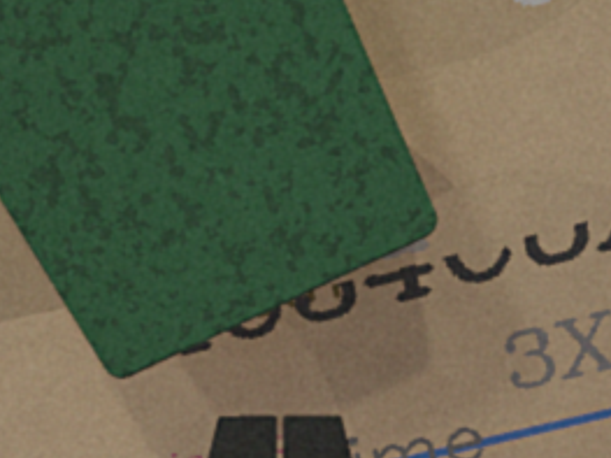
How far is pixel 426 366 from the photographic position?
7.52 inches

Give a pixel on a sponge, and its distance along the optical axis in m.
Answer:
(135, 68), 0.132 m

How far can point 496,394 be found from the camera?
194mm

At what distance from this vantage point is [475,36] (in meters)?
0.173

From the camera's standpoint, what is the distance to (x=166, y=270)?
141mm

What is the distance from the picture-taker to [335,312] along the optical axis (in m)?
0.186

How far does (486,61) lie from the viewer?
6.85 inches

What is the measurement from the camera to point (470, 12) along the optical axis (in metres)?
0.171
